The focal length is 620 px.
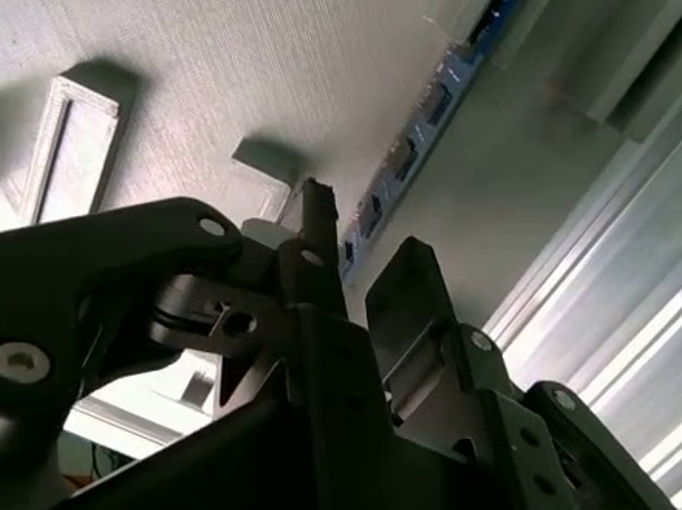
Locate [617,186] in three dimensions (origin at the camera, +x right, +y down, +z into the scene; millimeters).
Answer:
(77, -19, 175)

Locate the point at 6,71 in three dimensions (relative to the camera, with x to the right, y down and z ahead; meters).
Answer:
(-0.088, -0.048, 0.160)

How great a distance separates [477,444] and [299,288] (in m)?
0.040

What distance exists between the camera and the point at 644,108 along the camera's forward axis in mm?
137

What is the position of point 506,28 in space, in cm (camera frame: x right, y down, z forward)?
(3.4, -4.6, 12.8)

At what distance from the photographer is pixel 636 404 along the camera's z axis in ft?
0.690

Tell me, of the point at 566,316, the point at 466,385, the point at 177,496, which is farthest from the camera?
the point at 566,316

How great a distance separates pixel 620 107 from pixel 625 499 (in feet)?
0.284

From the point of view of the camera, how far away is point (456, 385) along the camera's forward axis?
11.1cm

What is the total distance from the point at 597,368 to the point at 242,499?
0.166 meters

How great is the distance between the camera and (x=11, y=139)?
0.169 metres

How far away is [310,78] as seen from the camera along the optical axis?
0.159 meters

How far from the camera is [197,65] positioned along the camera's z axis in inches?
6.22

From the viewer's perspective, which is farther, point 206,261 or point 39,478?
point 206,261

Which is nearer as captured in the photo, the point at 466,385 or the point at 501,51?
the point at 466,385

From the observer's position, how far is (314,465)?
0.072 metres

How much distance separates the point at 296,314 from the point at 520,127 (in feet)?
0.307

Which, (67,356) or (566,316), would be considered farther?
(566,316)

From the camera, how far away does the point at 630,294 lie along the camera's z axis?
0.625 feet

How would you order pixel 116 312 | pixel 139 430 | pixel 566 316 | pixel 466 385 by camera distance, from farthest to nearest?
pixel 139 430 → pixel 566 316 → pixel 466 385 → pixel 116 312

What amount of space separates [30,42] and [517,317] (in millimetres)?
160

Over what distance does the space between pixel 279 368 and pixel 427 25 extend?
97 millimetres

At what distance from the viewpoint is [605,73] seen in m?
0.138
